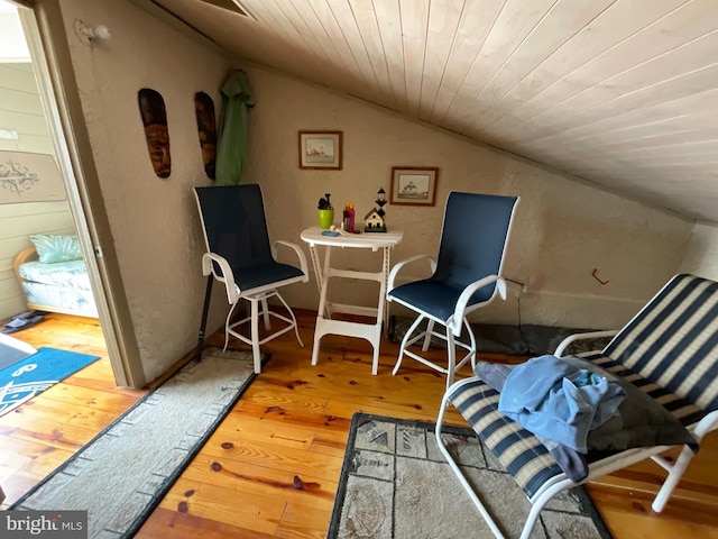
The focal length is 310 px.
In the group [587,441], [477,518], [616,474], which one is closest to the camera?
[587,441]

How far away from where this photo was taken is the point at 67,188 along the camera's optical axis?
1.44 metres

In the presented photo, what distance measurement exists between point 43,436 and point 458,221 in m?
2.49

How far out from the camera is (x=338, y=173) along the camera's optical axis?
2.45 m

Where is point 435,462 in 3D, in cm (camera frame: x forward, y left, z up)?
(140, -35, -88)

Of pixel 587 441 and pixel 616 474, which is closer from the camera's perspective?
pixel 587 441

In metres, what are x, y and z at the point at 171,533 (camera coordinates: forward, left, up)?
(1.11, 0.68, -0.96)

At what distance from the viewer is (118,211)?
5.16 ft

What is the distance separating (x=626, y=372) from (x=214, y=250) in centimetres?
233

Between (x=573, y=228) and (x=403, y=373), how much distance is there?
1663 mm

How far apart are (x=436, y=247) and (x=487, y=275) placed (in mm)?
743

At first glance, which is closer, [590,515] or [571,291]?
[590,515]

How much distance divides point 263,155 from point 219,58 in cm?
69

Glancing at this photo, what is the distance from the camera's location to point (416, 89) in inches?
56.7

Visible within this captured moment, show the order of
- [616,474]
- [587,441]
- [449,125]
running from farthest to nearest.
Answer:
[449,125] → [616,474] → [587,441]

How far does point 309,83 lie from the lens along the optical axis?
229 cm

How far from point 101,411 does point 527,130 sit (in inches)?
102

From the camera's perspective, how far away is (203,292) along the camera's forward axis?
7.40 ft

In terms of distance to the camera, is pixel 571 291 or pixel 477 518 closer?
pixel 477 518

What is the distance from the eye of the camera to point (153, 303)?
1.81m

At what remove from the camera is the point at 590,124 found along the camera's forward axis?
1055 millimetres

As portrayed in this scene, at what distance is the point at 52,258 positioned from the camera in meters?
2.66

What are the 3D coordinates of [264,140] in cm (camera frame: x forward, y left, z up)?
(246, 76, 103)
